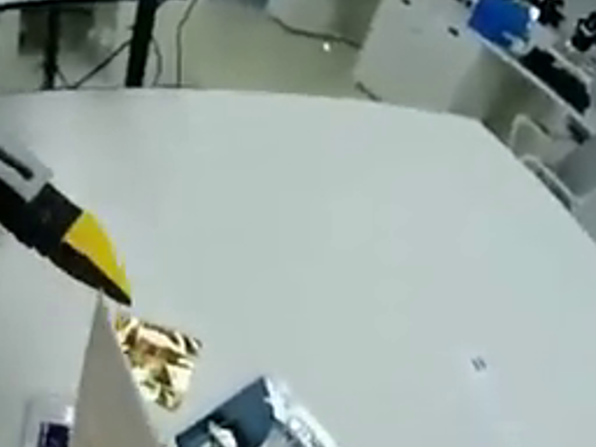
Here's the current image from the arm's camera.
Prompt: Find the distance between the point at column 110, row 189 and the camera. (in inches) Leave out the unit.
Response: 17.4

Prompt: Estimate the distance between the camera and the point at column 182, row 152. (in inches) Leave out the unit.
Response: 20.8

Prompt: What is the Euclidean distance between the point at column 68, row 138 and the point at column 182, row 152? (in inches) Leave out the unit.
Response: 4.9

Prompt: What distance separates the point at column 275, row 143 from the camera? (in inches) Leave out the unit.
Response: 24.5

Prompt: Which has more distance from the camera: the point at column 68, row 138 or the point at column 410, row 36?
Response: point at column 410, row 36

